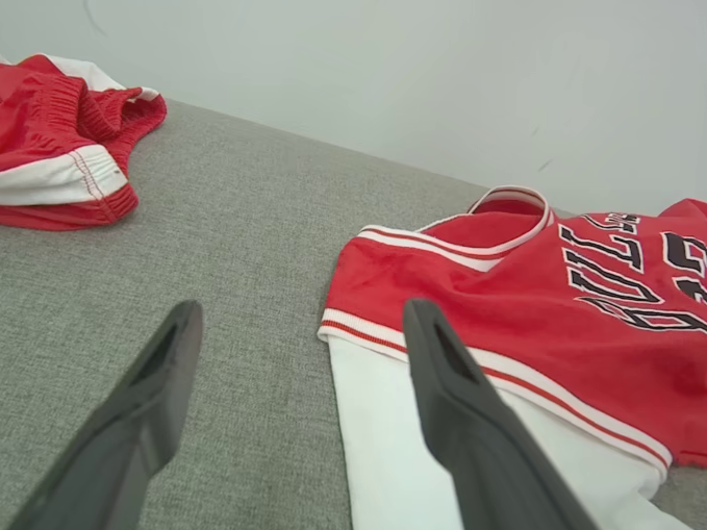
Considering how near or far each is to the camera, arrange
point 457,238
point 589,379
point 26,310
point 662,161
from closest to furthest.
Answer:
point 26,310 < point 589,379 < point 457,238 < point 662,161

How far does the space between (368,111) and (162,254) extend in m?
0.424

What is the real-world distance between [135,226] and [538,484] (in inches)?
8.78

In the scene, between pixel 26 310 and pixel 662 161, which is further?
pixel 662 161

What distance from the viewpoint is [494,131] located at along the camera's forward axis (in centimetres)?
62.0

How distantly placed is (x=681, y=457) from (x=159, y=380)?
234 mm

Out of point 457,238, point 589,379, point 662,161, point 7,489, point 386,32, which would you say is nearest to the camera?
point 7,489

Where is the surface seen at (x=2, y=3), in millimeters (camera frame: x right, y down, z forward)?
(-389, -294, 520)

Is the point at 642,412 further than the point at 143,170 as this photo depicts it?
No

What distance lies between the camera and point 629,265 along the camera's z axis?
0.308 m

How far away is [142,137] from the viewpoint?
0.324 meters

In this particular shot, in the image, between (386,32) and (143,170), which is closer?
(143,170)

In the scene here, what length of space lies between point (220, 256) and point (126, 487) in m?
0.183

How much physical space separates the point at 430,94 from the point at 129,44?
0.345 m

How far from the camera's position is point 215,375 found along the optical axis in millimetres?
185

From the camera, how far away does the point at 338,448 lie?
0.179 metres

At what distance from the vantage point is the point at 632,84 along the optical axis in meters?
0.603

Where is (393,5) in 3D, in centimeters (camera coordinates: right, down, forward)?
(4.0, -27.5, 55.2)

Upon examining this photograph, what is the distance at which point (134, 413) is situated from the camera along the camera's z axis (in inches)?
2.78

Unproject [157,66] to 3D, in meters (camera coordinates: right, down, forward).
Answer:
(-0.224, -0.229, 0.561)

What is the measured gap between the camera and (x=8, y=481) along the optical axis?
0.135 meters

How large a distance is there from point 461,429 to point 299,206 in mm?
241

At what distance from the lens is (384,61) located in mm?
577
